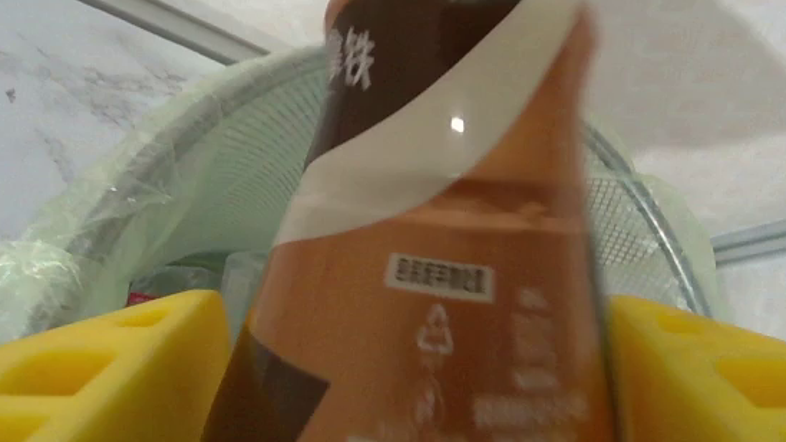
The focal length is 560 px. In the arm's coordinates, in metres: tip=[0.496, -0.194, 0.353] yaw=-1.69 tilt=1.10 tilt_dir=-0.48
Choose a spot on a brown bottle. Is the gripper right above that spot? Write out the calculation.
Brown bottle: at (449, 236)
Going straight down, the gripper lands at: (409, 321)
Error right in the picture ≈ -0.010 m (as if seen from straight overhead; perspective puts the point's pixel right of the landing spot)
Error up in the picture ≈ 0.007 m
Picture right, in the arm's axes = (cos(yaw), sin(yaw)) = (cos(-1.69), sin(-1.69)) = (-0.119, -0.993)
Picture up, in the arm's axes = (-sin(yaw), cos(yaw)) = (0.993, -0.119)
Move = error right · picture right + error up · picture up = -0.010 · (-0.119, -0.993) + 0.007 · (0.993, -0.119) = (0.008, 0.009) m
Goal = tip + move = (0.496, -0.194) + (0.008, 0.009) = (0.504, -0.185) m
Length of the move = √(0.008² + 0.009²) = 0.012 m
Lined up (within 0.02 m)? 0.012 < 0.02, so yes
